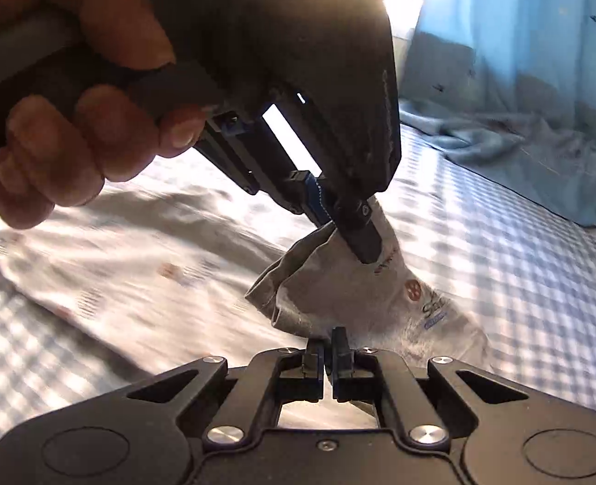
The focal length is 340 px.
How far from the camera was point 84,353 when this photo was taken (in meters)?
0.245

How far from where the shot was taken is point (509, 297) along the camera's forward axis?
15.36 inches

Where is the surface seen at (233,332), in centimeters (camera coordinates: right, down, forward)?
(-5.8, 7.8, 29.4)

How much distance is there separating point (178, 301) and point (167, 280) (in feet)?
0.098

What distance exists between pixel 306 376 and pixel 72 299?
30.0cm

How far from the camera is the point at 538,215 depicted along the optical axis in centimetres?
61.9

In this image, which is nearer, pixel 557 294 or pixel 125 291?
pixel 125 291

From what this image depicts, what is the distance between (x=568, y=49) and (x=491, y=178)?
653 millimetres

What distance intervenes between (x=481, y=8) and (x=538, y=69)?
11.02 inches

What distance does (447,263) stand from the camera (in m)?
0.427

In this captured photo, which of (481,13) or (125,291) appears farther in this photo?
(481,13)

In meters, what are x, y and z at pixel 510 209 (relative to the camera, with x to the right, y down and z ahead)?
(0.433, -0.072, 0.611)

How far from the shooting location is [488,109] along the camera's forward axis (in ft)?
3.247

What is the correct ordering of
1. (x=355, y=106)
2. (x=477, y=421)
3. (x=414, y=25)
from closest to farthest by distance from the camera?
(x=477, y=421), (x=355, y=106), (x=414, y=25)

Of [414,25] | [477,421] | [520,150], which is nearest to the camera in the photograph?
[477,421]

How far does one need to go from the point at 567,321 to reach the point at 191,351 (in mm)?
474

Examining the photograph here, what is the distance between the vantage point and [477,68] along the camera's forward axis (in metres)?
0.936

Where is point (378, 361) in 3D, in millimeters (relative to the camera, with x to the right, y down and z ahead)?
(22, 33, 90)

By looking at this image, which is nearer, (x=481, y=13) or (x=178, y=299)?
(x=178, y=299)

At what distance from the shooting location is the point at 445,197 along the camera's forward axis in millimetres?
585

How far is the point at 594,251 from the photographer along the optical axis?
54.4 centimetres

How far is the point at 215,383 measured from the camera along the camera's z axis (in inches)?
3.11

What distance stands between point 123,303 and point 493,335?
1.279ft
